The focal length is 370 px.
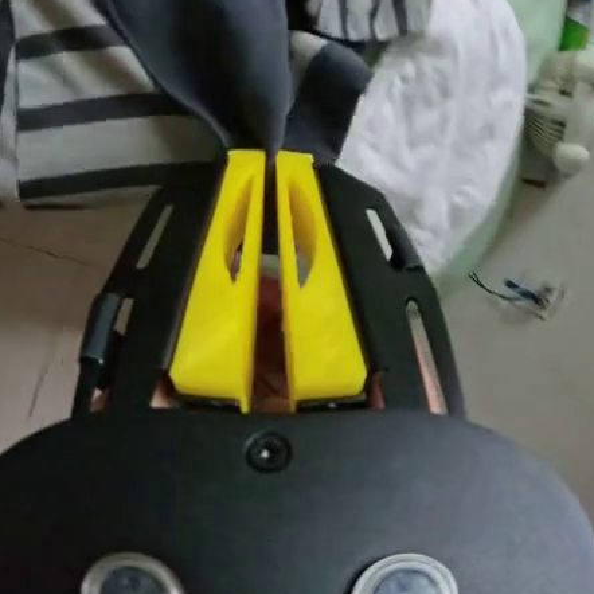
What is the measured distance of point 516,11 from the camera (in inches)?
17.06

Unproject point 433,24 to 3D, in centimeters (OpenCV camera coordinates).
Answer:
(14.1, -25.6, 28.7)

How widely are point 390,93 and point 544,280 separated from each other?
0.734 meters

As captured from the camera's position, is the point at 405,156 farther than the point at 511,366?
No

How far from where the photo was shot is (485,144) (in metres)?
0.453

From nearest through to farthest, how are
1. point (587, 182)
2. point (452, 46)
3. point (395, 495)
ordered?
point (395, 495) < point (452, 46) < point (587, 182)

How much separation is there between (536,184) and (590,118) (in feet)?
1.019

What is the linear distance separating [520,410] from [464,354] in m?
0.205

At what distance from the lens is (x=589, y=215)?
2.483 feet

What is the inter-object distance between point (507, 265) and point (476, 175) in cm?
49.5

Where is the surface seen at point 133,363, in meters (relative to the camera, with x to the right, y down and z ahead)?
(-0.030, 0.014, 0.068)

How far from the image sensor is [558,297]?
0.801 meters

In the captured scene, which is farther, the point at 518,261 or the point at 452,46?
the point at 518,261

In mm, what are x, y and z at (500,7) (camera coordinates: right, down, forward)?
(268, -337, 332)

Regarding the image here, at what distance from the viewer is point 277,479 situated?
2.10 inches

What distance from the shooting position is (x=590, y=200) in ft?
2.470

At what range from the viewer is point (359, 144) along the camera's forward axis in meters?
0.336

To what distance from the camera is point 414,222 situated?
449 mm

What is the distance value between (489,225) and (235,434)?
0.832 m

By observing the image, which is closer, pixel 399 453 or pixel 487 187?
pixel 399 453

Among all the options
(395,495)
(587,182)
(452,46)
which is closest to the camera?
(395,495)

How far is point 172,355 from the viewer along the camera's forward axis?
0.070 metres
